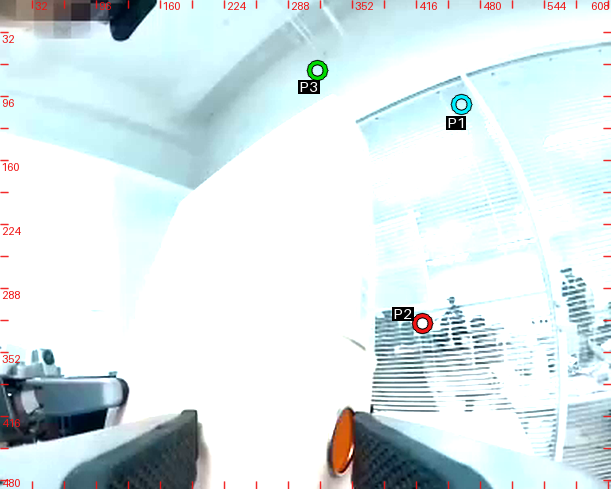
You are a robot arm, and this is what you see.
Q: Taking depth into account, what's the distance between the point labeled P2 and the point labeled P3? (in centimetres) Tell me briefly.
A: approx 188.4 cm
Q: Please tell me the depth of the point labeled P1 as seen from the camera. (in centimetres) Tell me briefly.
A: Roughly 116.0 cm from the viewpoint.
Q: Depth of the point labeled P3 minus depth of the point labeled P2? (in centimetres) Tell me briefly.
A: 69.3 cm.
